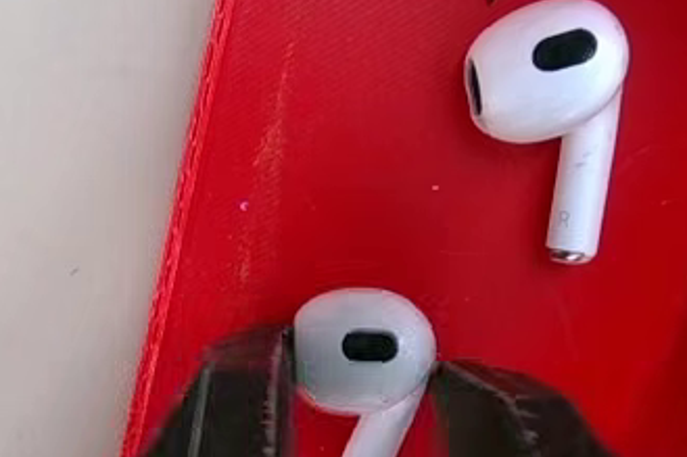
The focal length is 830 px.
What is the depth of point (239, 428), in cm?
7.2
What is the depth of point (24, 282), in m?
0.100
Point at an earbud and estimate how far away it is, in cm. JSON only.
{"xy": [546, 71], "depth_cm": 9.3}
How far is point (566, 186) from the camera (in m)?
0.103
